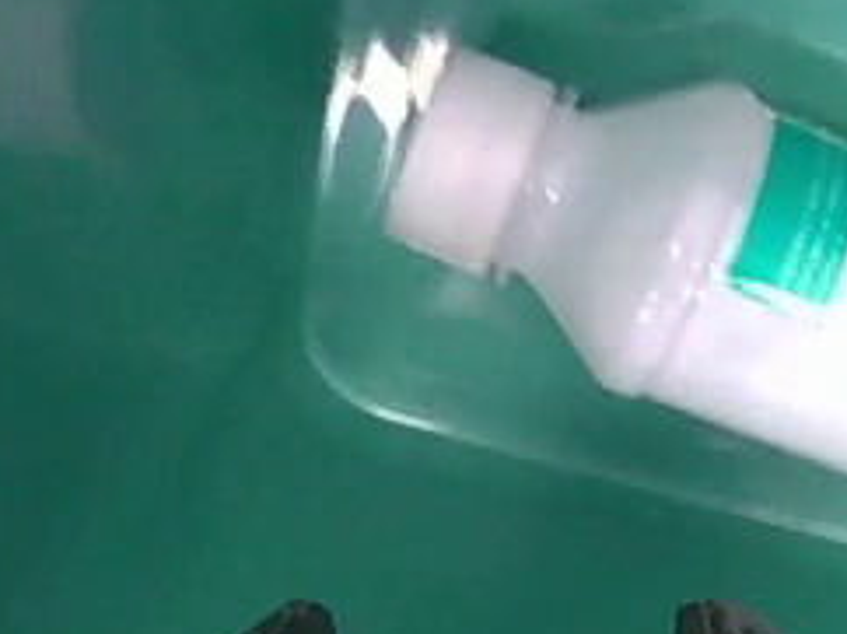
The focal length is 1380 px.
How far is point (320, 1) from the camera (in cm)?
20.0
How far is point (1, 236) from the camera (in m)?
0.120
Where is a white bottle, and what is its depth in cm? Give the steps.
Pixel: (757, 274)
Edges: (698, 415), (816, 134)
Size in the image = √((816 − 698)² + (415 − 134)²) = 305 px
Real size ≈ 4.4 cm
Depth = focal length × real size ÷ size in the image = 1380 × 4.4 ÷ 305 = 19.9 cm
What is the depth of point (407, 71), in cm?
21.6
